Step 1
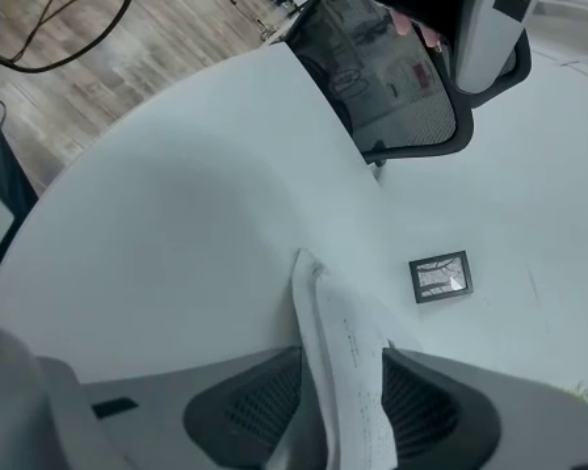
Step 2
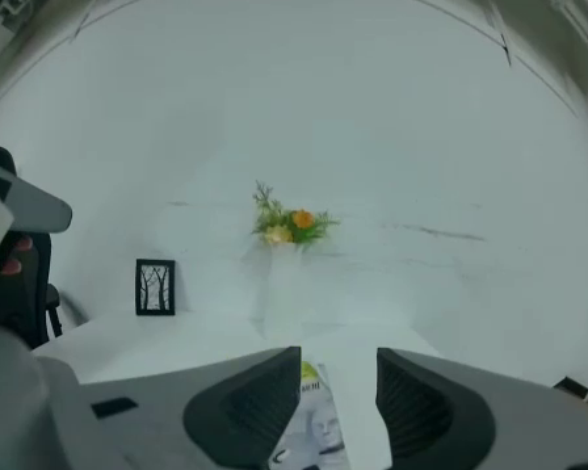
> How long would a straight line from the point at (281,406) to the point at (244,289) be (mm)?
489 mm.
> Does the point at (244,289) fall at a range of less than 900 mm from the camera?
Yes.
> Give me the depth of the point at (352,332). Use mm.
487 mm.
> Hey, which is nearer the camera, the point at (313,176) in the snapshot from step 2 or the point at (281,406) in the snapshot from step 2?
The point at (281,406) in the snapshot from step 2.
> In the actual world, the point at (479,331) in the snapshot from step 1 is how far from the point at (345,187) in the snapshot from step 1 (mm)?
464 mm.
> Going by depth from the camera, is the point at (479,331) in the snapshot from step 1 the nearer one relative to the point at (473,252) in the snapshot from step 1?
Yes.
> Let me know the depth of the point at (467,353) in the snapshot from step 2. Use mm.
496 mm.
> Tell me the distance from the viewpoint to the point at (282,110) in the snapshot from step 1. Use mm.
191 mm.
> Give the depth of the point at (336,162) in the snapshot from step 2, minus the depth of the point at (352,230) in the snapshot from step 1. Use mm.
288 mm.
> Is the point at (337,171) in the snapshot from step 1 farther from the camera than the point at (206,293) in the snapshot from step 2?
No.
